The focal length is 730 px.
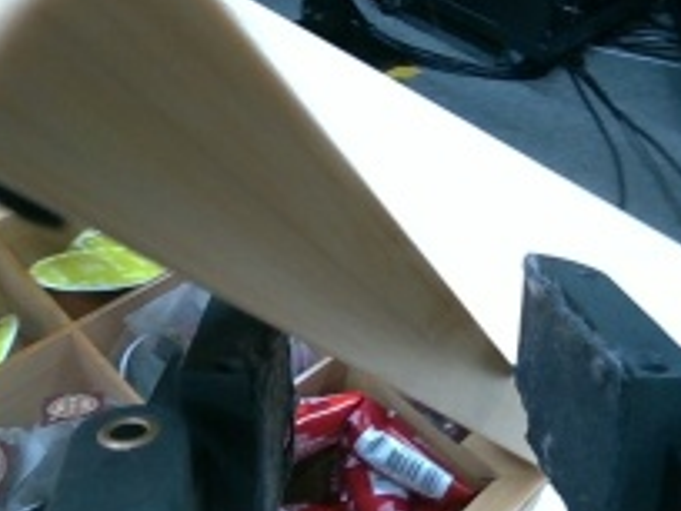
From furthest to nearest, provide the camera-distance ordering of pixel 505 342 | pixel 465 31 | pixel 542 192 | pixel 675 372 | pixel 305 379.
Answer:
1. pixel 465 31
2. pixel 542 192
3. pixel 505 342
4. pixel 305 379
5. pixel 675 372

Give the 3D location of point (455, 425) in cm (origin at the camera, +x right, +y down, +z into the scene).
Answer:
(3.8, 5.6, 23.8)

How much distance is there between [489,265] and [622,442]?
0.34m

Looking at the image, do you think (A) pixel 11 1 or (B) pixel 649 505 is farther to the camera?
(B) pixel 649 505

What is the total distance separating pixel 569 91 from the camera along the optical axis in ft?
5.78

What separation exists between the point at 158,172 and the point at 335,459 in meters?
0.21

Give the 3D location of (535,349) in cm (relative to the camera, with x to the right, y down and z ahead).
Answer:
(2.5, 1.2, 9.2)

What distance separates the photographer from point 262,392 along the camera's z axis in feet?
0.24

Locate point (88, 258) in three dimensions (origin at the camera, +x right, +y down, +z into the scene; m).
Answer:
(-0.101, 0.001, 0.291)

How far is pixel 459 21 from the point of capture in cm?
179.3

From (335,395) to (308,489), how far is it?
0.03 m

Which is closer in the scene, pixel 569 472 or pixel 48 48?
pixel 48 48

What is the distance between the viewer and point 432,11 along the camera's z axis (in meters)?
1.81

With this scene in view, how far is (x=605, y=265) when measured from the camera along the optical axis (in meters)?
0.41

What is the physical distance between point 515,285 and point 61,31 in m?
0.37

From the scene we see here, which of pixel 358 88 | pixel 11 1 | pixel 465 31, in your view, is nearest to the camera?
pixel 11 1

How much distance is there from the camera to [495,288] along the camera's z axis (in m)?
0.39

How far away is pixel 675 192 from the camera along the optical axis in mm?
1510

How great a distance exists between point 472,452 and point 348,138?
11.28 inches

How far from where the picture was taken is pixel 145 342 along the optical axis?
10.02 inches

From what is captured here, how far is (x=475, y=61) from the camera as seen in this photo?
1.79 meters

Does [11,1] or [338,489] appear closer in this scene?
[11,1]

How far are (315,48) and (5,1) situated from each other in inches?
21.23
